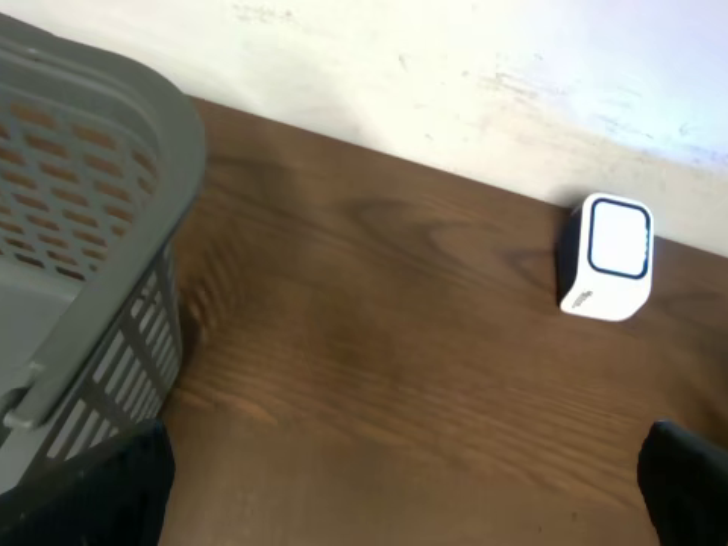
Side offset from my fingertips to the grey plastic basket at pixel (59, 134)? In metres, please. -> Left by 0.214 m
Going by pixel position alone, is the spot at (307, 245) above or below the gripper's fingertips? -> Above
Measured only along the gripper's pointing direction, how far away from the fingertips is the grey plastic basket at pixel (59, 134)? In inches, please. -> Approx. 9.5 in
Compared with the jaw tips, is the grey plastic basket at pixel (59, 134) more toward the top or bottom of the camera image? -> Top
